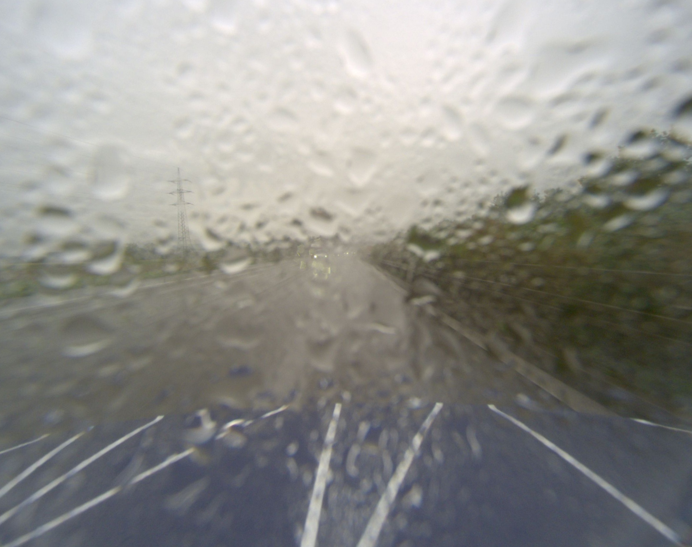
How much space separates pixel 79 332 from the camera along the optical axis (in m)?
6.66

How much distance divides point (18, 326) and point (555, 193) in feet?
185

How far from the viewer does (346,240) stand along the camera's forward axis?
3600mm

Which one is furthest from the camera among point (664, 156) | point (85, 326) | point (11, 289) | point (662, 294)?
point (664, 156)

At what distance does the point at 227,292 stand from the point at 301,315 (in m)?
5.66

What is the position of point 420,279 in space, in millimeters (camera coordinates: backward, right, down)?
(-11981, 2935, 196)

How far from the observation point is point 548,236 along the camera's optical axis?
25.6 feet

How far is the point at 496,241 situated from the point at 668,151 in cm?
3181

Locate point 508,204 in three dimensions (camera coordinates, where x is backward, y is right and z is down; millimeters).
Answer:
(-60178, 32631, -14073)

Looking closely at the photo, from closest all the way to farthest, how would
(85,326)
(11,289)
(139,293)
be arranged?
(85,326) < (139,293) < (11,289)

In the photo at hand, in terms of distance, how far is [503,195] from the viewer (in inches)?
2182

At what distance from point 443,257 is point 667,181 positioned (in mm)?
37012

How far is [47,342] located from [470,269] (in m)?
9.59

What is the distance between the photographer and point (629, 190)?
30.7 meters

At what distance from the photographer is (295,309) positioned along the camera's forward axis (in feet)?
28.5

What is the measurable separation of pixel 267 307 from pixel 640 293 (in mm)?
8057

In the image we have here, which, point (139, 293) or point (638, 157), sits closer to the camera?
point (139, 293)

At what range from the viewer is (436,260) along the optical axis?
415 inches

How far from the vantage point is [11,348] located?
564 centimetres

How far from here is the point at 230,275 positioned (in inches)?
886

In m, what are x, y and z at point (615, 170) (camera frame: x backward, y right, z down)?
(-31.39, 28.28, -10.91)

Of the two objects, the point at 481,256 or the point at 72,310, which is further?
the point at 72,310

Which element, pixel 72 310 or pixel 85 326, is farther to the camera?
pixel 72 310
